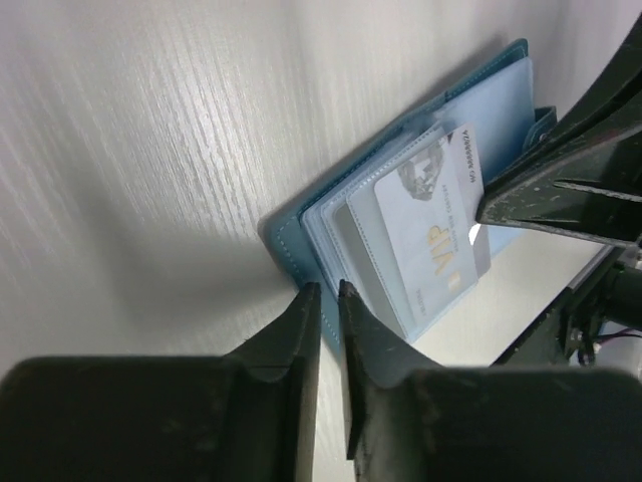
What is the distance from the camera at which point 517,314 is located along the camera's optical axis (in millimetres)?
300

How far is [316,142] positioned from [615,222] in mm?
156

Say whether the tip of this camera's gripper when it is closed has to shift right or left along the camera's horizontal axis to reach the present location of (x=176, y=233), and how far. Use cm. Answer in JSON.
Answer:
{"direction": "left", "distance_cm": 4.5}

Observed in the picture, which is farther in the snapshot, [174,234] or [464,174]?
[464,174]

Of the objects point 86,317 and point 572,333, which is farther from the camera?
point 572,333

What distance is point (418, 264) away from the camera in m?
0.172

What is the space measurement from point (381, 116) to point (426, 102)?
2.8 cm

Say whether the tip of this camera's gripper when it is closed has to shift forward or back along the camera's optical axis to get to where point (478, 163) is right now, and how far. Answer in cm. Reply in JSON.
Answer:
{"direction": "forward", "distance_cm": 2.8}

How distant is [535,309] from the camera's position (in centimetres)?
32.2

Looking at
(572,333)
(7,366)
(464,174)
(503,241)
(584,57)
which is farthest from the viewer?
(572,333)

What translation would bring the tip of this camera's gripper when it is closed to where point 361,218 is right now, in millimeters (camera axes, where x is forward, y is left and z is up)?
(-2, -12, 28)

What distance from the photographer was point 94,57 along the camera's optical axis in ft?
0.300

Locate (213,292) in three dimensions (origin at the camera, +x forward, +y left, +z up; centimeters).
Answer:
(12.8, 3.7, -1.7)

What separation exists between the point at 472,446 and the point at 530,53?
0.237 m

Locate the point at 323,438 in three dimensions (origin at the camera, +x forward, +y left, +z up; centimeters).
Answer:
(18.7, 0.1, -9.5)

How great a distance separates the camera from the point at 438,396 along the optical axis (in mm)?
33

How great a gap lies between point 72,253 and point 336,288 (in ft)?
0.283

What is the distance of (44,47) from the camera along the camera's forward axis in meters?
0.085

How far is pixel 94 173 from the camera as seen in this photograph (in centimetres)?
9.8

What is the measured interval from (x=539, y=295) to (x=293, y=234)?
265 millimetres

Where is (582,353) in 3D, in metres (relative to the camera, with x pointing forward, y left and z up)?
(0.427, -0.282, -0.124)

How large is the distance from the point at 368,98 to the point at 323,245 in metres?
0.058

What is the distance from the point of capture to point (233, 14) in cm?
10.8

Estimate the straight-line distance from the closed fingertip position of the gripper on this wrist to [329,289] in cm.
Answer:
0.2

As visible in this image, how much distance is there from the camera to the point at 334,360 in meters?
0.173

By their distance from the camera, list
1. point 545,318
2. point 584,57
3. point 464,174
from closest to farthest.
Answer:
point 464,174
point 584,57
point 545,318
